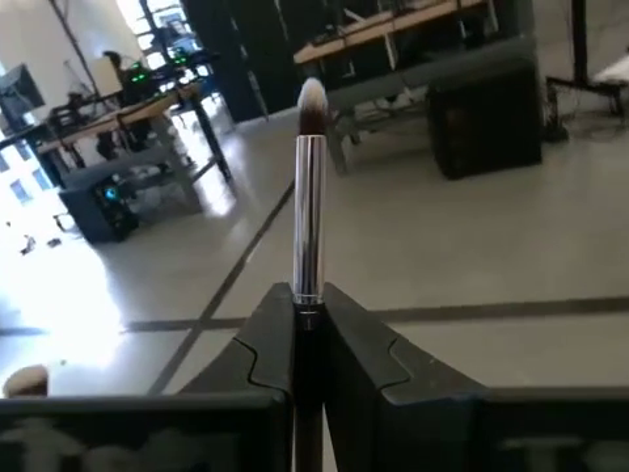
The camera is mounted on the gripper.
The silver ferrule @ <308, 216> sits 10cm from the camera.
